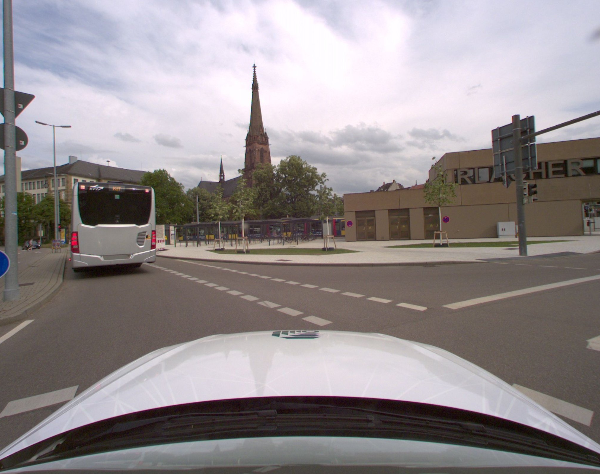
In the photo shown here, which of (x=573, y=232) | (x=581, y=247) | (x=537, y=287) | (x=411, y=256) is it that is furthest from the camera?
(x=573, y=232)

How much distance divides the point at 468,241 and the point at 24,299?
995 inches

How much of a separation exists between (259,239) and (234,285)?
116ft

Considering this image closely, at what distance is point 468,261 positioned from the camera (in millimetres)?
11268

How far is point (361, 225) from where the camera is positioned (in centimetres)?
2775

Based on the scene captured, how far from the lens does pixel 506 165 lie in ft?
45.2

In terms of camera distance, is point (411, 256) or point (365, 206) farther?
point (365, 206)

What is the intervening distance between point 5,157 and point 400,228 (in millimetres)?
26031

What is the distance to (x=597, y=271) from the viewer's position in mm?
8238

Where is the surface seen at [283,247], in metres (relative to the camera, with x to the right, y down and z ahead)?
(-1.62, 0.90, 27.16)

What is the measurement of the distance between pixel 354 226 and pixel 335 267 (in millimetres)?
17188

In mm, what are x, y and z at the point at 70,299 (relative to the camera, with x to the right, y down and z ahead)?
(-5167, 1377, 6394)

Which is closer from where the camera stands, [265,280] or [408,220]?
[265,280]

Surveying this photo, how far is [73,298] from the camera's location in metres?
6.44

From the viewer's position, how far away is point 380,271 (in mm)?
9406

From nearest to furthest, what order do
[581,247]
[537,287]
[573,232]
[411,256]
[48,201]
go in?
[537,287] < [411,256] < [581,247] < [573,232] < [48,201]

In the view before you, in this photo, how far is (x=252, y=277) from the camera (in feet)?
28.6

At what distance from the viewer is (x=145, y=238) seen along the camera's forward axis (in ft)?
32.8

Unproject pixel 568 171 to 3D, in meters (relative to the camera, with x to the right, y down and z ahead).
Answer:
(21.24, -5.14, 23.21)

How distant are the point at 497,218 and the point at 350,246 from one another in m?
12.7

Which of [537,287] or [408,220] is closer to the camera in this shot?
[537,287]

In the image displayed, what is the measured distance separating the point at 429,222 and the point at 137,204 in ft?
78.0

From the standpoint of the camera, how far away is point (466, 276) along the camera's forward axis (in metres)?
8.07
